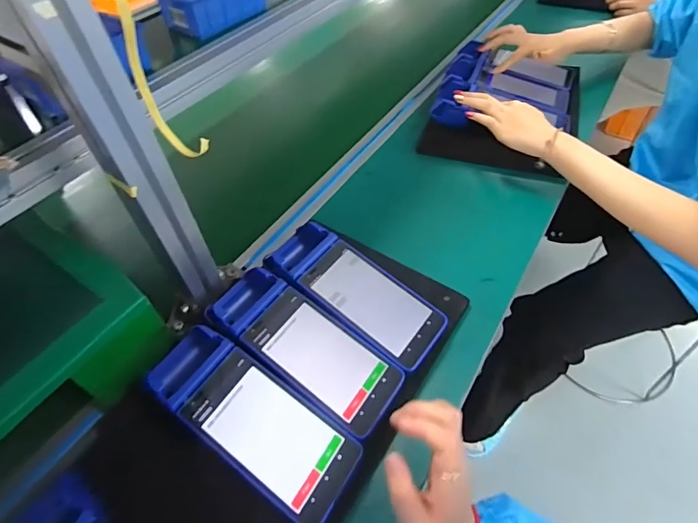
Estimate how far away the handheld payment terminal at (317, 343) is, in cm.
46.8
